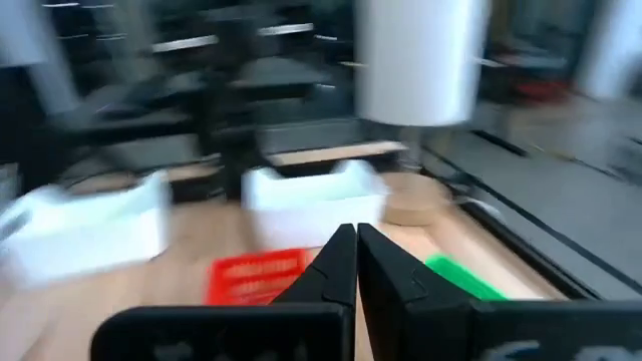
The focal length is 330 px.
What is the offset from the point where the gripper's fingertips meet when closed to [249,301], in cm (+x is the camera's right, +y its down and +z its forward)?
(-10.7, 13.1, 29.2)

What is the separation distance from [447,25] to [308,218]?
315 mm

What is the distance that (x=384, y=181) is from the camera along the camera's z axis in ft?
2.04

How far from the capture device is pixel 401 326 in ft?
0.20

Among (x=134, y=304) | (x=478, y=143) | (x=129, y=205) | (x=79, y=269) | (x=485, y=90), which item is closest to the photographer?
(x=134, y=304)

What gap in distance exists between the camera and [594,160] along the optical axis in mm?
2895

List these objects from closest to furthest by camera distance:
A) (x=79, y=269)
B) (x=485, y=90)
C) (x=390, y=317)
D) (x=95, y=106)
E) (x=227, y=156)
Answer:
1. (x=390, y=317)
2. (x=79, y=269)
3. (x=227, y=156)
4. (x=95, y=106)
5. (x=485, y=90)

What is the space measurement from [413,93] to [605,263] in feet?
6.37

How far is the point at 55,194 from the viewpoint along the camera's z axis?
0.51 metres

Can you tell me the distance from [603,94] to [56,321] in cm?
553.1

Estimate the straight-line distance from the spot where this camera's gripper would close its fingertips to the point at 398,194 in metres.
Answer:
0.48

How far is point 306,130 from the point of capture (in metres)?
3.45

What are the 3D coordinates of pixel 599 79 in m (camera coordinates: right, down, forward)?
(3.451, -1.285, 4.085)

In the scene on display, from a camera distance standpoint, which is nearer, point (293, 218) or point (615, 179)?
point (293, 218)

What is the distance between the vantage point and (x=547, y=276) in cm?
42.7

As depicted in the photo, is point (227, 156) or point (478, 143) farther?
point (478, 143)

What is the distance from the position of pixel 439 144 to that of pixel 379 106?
3.09 m

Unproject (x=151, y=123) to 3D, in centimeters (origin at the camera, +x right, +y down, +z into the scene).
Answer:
(-49.6, -16.1, 91.4)

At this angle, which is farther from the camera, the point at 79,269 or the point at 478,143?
the point at 478,143

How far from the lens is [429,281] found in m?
0.07

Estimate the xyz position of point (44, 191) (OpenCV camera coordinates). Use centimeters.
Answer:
(-44.4, 1.6, 50.4)

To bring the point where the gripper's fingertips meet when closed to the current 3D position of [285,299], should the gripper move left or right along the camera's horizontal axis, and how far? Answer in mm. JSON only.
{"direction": "left", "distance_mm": 18}

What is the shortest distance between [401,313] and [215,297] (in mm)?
345

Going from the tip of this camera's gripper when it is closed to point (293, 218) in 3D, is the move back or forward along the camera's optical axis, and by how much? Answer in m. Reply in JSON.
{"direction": "forward", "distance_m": 0.351}

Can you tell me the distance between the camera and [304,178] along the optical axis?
583 millimetres

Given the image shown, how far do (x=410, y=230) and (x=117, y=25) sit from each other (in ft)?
11.43

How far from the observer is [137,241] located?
0.46 metres
